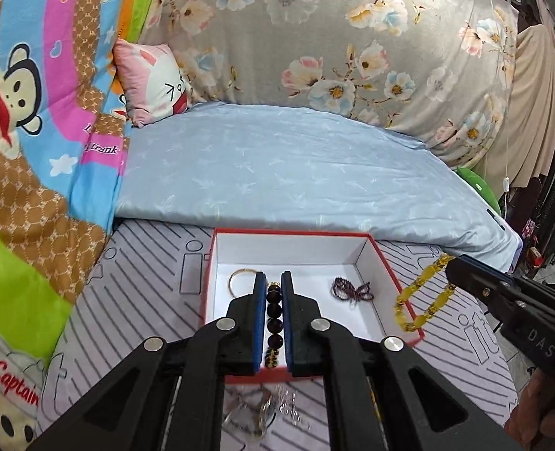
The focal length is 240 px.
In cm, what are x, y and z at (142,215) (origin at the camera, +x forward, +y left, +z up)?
(35.9, 23.1, 1.5)

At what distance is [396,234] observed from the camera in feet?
1.383

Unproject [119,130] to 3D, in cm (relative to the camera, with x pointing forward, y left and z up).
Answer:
(46.7, 40.2, 23.8)

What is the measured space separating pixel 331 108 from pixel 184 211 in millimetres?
943

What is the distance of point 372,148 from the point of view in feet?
2.795

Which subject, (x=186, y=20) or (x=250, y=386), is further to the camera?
(x=186, y=20)

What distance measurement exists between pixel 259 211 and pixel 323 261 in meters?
0.134

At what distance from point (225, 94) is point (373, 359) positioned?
1.126 meters

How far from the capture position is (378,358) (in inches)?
2.51

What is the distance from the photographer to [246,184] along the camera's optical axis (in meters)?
0.458

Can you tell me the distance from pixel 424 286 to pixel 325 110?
951 mm

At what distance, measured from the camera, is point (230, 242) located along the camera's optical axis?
315mm

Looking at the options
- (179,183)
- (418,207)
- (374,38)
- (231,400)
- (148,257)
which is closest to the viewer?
(231,400)

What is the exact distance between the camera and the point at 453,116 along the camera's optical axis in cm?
86.5

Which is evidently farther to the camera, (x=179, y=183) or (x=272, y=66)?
(x=272, y=66)

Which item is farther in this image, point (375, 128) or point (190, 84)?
point (375, 128)

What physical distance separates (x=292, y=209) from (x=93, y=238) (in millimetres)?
349

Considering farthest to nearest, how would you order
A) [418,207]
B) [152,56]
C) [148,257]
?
[152,56], [418,207], [148,257]

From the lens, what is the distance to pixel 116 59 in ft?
1.689

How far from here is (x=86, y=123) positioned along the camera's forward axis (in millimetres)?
372

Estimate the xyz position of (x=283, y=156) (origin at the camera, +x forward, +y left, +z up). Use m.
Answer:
(0.601, -0.016, 0.179)

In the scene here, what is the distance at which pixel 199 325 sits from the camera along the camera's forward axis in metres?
0.253

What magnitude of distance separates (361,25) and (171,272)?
43.76 inches
